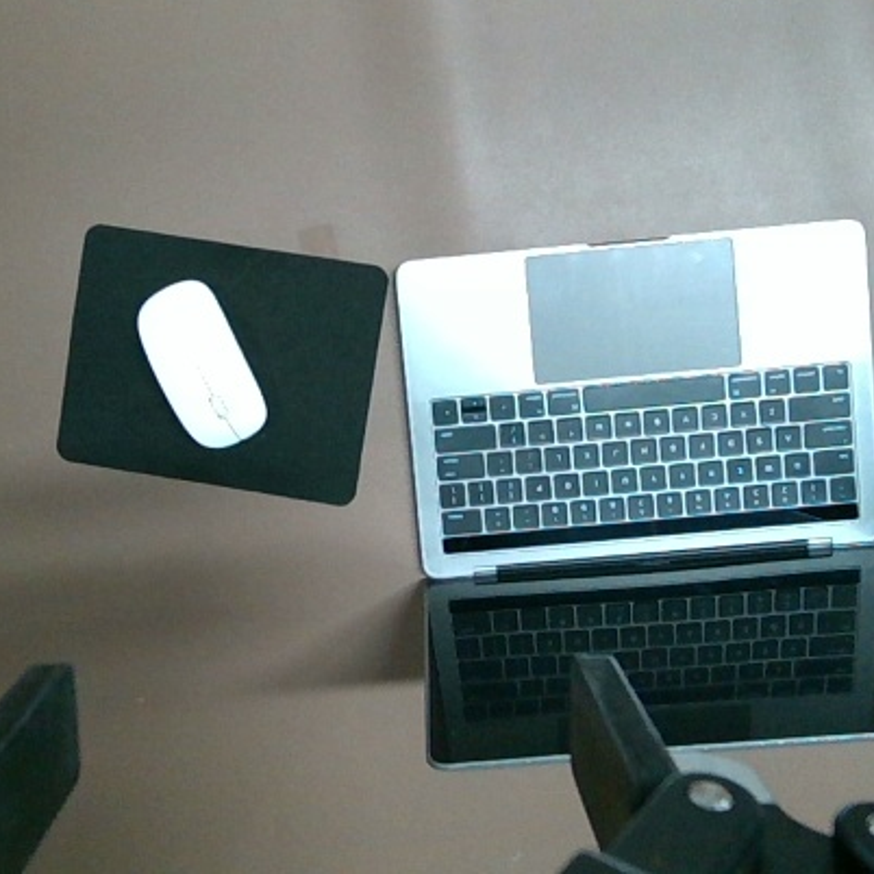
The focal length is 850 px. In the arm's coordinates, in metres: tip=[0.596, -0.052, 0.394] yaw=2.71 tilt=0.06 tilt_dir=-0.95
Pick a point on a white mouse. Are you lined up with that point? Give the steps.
White mouse: pixel (192, 351)
Spot straight below the gripper: (398, 420)
Gap right in the picture ≈ -0.130 m
Gap up in the picture ≈ 0.049 m
Picture right, in the arm's axes = (cos(yaw), sin(yaw)) = (cos(2.71), sin(2.71)) = (-0.908, 0.418)
Picture up, in the arm's axes = (-sin(yaw), cos(yaw)) = (-0.418, -0.908)
Move = gap right × picture right + gap up × picture up = -0.130 × (-0.908, 0.418) + 0.049 × (-0.418, -0.908) = (0.098, -0.099) m
Target = tip + move = (0.596, -0.052) + (0.098, -0.099) = (0.694, -0.151) m
Distance to move = √(0.098² + (-0.099)²) = 0.139 m
Lined up (within 0.02 m)? 0.139 ≥ 0.02, so no
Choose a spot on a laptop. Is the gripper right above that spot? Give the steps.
Laptop: pixel (627, 405)
Spot straight below the gripper: (398, 420)
Gap right in the picture ≈ 0.149 m
Gap up in the picture ≈ 0.009 m
Picture right, in the arm's axes = (cos(yaw), sin(yaw)) = (cos(2.71), sin(2.71)) = (-0.908, 0.418)
Picture up, in the arm's axes = (-sin(yaw), cos(yaw)) = (-0.418, -0.908)
Move = gap right × picture right + gap up × picture up = 0.149 × (-0.908, 0.418) + 0.009 × (-0.418, -0.908) = (-0.139, 0.054) m
Target = tip + move = (0.596, -0.052) + (-0.139, 0.054) = (0.457, 0.002) m
Distance to move = √((-0.139)² + 0.054²) = 0.149 m
Lined up (within 0.02 m)? 0.149 ≥ 0.02, so no
